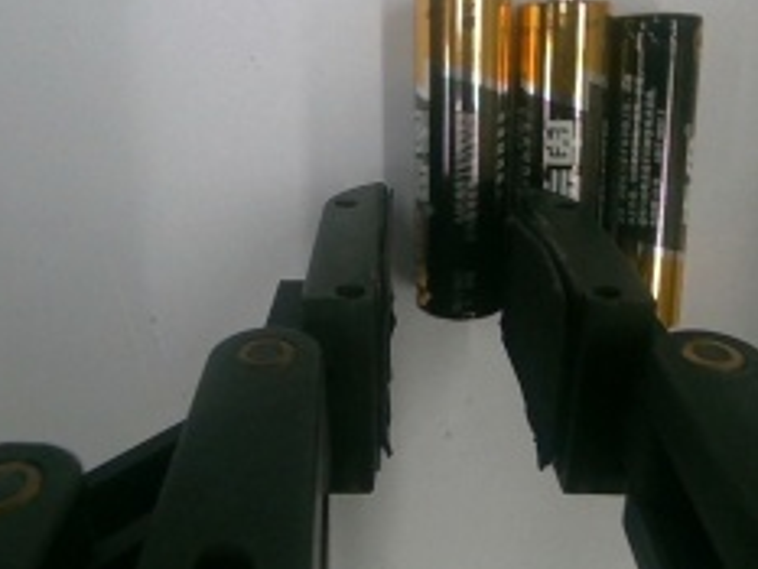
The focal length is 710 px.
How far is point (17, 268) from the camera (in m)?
0.114
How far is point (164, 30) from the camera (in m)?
0.108
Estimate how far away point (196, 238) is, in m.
0.116
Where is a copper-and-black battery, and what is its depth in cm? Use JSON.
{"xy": [655, 40], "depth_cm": 10.3}
